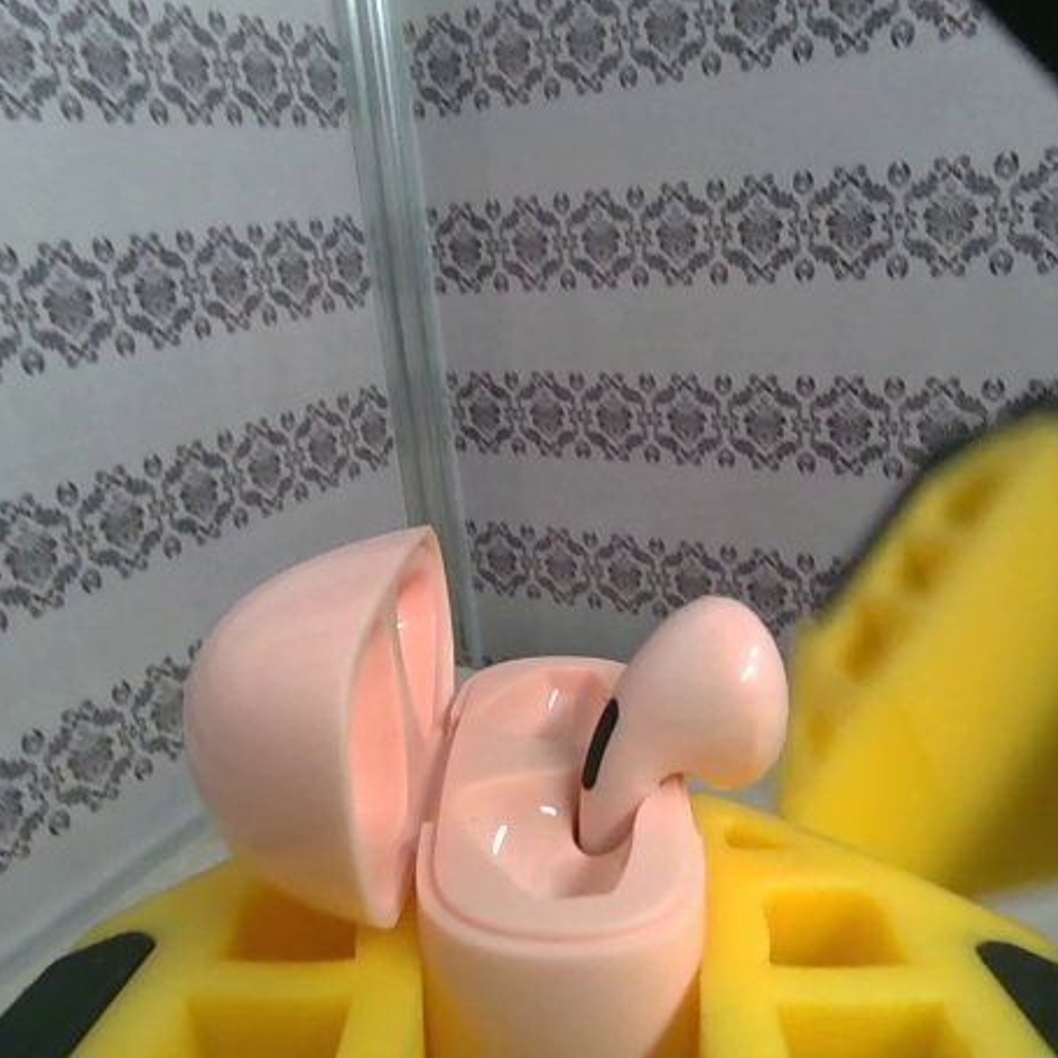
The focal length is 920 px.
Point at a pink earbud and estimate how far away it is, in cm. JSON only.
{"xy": [698, 708], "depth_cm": 7.1}
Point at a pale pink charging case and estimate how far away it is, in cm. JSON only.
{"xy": [363, 789], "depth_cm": 6.4}
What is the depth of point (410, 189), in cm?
72.4
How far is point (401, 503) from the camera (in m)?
0.80
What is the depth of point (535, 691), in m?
0.09
